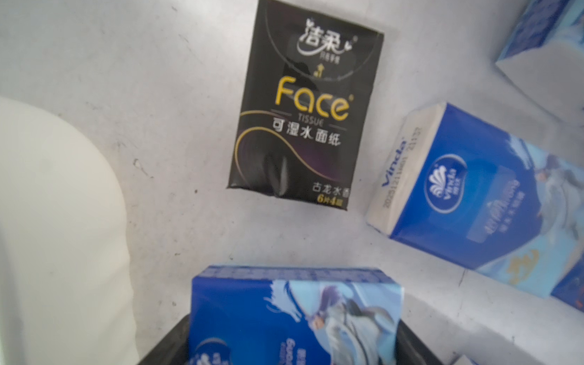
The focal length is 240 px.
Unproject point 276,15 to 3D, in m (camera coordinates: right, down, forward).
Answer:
(-0.006, -0.053, 0.083)

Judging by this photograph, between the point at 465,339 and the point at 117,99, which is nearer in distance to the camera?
the point at 117,99

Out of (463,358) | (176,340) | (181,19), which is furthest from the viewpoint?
(463,358)

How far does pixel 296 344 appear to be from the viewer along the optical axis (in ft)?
0.22

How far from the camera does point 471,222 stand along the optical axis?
0.09 metres

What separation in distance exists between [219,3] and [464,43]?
10.6 centimetres

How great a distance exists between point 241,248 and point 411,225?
73 mm

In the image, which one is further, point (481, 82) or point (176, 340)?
point (481, 82)

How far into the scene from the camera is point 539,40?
0.09 m

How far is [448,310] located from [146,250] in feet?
0.51

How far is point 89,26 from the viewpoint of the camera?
0.09 meters

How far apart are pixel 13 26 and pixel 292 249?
13.8 cm

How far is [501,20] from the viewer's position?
0.11m

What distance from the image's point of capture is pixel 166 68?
98 millimetres

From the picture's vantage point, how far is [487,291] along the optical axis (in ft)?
0.41

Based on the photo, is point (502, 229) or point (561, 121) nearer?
point (502, 229)

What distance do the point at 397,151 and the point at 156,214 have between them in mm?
109

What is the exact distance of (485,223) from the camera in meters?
0.09

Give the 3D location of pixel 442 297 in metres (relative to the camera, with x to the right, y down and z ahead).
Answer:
(0.079, 0.057, 0.122)

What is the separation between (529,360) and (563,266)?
0.08m

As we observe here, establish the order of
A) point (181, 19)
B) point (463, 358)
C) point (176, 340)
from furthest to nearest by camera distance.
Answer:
point (463, 358) → point (181, 19) → point (176, 340)

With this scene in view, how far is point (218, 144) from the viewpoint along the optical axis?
0.10m

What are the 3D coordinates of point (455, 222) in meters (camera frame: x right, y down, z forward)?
(0.061, 0.014, 0.087)
